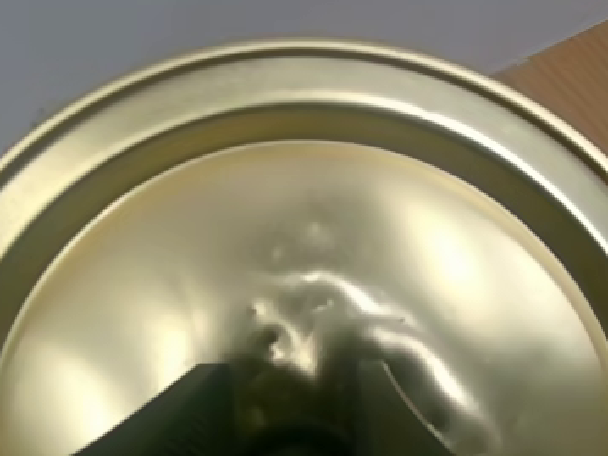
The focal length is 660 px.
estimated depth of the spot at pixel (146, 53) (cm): 28.7
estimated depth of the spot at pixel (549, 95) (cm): 38.4
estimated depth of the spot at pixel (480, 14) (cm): 35.2
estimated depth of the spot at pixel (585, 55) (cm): 39.2
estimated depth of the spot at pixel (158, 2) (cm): 26.8
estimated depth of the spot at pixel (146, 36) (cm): 28.1
